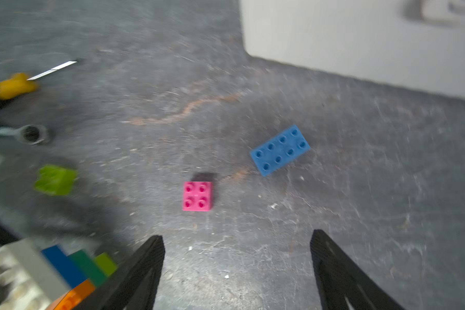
the pink square brick at (197, 195) left-right relation to gripper = Left
the blue oblong brick at (280, 150) left-right relation to gripper = Right
the blue oblong brick at (280, 150) offset from fingertips along pointing direction = 4.8 inches
the lime square brick at (55, 179) camera range = 8.9 inches
end effector lateral offset to the lime square brick at (55, 179) = Left 9.2 inches
